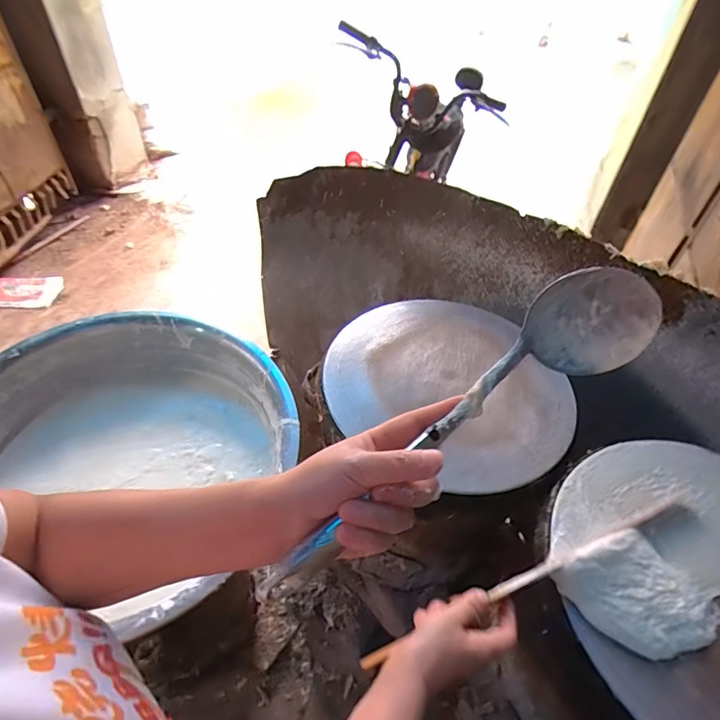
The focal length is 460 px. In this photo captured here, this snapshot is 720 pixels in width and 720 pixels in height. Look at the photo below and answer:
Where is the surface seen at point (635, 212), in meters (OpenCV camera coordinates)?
(1.236, -0.661, 2.052)

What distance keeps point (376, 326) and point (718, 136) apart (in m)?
1.413

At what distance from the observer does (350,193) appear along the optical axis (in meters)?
0.979

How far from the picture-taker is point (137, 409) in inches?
35.93

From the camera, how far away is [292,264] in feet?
3.567

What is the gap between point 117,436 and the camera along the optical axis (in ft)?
2.837

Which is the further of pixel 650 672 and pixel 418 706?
pixel 650 672

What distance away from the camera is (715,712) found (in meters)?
0.426

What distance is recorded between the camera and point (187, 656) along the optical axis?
883 millimetres

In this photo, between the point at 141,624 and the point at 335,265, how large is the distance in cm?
79.5

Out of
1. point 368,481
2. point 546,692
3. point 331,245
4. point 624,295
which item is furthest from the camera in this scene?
point 331,245

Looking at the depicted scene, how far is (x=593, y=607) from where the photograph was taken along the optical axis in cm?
47.0

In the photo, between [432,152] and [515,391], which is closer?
[515,391]

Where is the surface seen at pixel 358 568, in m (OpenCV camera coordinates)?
(-0.002, 0.391, 0.857)

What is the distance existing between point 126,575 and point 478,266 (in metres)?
0.843

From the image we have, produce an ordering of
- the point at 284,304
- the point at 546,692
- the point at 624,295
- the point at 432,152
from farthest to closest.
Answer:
1. the point at 432,152
2. the point at 284,304
3. the point at 546,692
4. the point at 624,295

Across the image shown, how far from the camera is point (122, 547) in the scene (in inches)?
11.79

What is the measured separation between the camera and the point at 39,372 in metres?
0.885

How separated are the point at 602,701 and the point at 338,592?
632 mm

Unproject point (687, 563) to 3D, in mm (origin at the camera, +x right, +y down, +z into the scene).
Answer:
(363, 225, 507)

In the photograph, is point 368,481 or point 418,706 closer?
point 368,481

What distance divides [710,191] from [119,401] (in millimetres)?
1617

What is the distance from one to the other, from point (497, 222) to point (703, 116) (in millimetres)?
1222
